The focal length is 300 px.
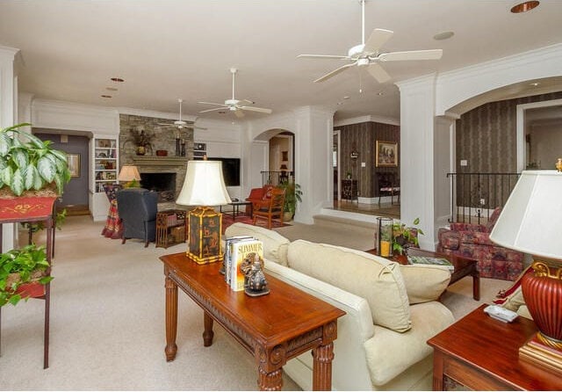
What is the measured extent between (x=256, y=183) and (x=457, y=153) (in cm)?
577

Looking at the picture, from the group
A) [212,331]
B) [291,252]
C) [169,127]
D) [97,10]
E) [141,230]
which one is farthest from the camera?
[169,127]

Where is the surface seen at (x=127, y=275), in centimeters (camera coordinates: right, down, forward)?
(-190, 99, 377)

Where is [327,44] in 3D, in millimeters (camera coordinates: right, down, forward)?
(569, -1871, 3750)

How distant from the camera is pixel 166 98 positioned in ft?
21.8

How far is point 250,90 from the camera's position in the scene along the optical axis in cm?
595

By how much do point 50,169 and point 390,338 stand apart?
2202 millimetres

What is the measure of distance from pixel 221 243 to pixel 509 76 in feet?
15.5

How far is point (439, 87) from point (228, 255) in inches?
196

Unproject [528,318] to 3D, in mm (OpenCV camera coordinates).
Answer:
(1127, 559, 1385)

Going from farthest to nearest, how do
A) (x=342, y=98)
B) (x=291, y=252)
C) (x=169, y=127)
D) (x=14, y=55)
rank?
(x=169, y=127)
(x=342, y=98)
(x=14, y=55)
(x=291, y=252)

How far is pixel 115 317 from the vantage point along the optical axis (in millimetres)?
2676

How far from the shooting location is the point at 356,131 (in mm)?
9305

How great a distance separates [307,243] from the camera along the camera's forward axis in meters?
1.79

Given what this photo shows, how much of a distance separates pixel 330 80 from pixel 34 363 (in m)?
5.08

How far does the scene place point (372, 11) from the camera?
2.99m

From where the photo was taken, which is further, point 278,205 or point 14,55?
point 278,205

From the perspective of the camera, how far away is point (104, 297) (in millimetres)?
3123

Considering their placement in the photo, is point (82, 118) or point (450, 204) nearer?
point (450, 204)

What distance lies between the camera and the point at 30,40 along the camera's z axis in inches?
146

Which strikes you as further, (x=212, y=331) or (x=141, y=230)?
(x=141, y=230)

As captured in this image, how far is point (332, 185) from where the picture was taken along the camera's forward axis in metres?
8.04

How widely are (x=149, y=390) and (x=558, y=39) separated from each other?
5.45m
